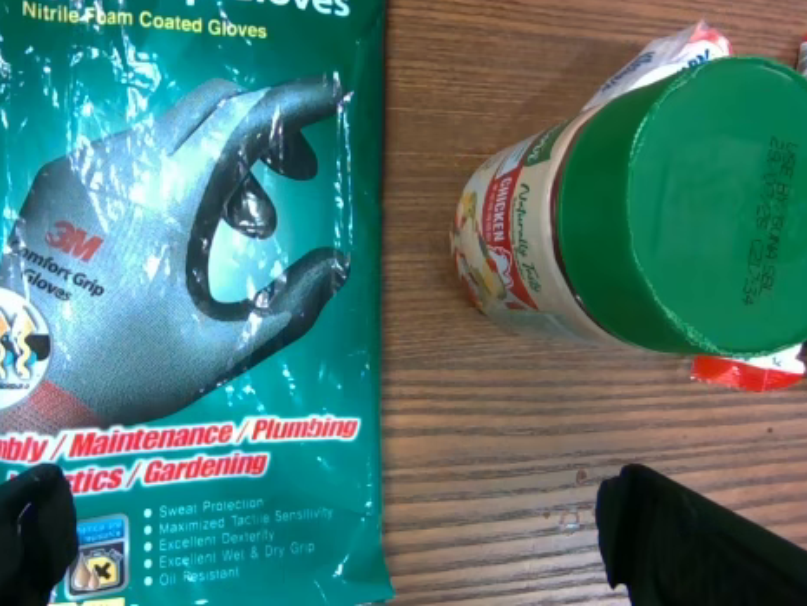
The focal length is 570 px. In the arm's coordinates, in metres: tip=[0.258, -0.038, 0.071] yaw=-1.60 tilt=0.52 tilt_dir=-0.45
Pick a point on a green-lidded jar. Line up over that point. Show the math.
Green-lidded jar: at (658, 233)
Spot straight below the gripper: (284, 413)
Offset right in the picture ≈ 0.070 m
Offset up in the picture ≈ 0.047 m
Picture right, in the arm's axes = (cos(yaw), sin(yaw)) = (cos(-1.60), sin(-1.60)) = (-0.029, -1.000)
Picture up, in the arm's axes = (-sin(yaw), cos(yaw)) = (1.000, -0.029)
Move = offset right × picture right + offset up × picture up = 0.070 × (-0.029, -1.000) + 0.047 × (1.000, -0.029) = (0.045, -0.071) m
New position = tip + move = (0.258, -0.038) + (0.045, -0.071) = (0.303, -0.109) m
Length of the move = √(0.045² + (-0.071)²) = 0.084 m
Already lined up (within 0.02 m)? 0.084 ≥ 0.02, so no
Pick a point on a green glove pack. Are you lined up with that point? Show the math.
Green glove pack: at (141, 117)
Spot straight below the gripper: (284, 413)
Offset right in the picture ≈ -0.040 m
Offset up in the picture ≈ 0.083 m
Picture right, in the arm's axes = (cos(yaw), sin(yaw)) = (cos(-1.60), sin(-1.60)) = (-0.029, -1.000)
Picture up, in the arm's axes = (-sin(yaw), cos(yaw)) = (1.000, -0.029)
Move = offset right × picture right + offset up × picture up = -0.040 × (-0.029, -1.000) + 0.083 × (1.000, -0.029) = (0.084, 0.038) m
New position = tip + move = (0.258, -0.038) + (0.084, 0.038) = (0.342, 0.000) m
Length of the move = √(0.084² + 0.038²) = 0.092 m
Lined up (within 0.02 m)? 0.092 ≥ 0.02, so no
